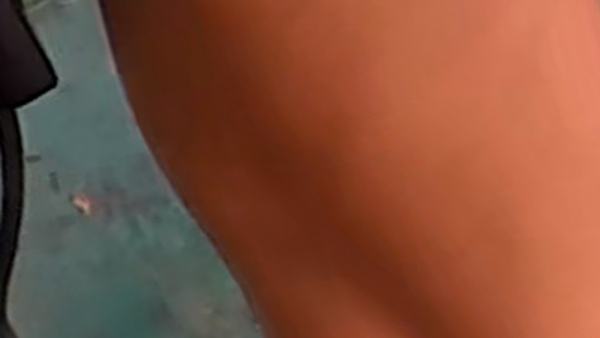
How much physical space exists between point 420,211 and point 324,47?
34 mm

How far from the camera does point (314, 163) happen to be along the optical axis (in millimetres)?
186

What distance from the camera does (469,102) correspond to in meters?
0.183

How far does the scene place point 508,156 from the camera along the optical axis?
0.190 meters

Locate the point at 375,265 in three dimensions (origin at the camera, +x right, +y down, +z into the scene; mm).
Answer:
(13, 17, 199)

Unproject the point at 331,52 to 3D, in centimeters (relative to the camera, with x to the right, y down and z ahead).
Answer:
(0.5, -1.8, 17.4)

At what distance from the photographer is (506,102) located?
0.611 feet

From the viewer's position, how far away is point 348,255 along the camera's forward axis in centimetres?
19.9

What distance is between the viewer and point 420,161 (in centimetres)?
18.4

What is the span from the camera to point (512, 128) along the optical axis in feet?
0.619

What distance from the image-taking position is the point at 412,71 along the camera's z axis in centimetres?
17.7

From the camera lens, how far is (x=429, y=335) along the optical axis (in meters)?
0.207

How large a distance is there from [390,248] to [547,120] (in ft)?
0.109

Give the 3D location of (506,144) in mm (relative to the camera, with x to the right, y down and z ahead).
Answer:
(34, -4, 190)
